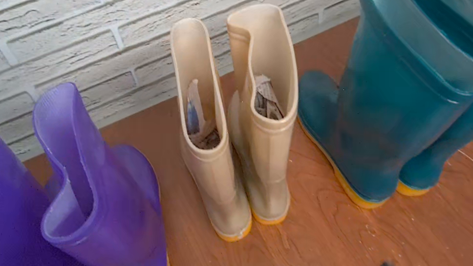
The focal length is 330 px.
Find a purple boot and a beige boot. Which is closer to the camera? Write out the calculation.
Purple boot: at (103, 224), depth ≈ 25.1 cm
Beige boot: at (267, 132), depth ≈ 28.7 cm
Compare the depths: 25.1 < 28.7
Closer to the camera: purple boot
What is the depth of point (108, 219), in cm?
25.6
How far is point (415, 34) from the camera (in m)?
0.297
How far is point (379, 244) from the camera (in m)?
0.448
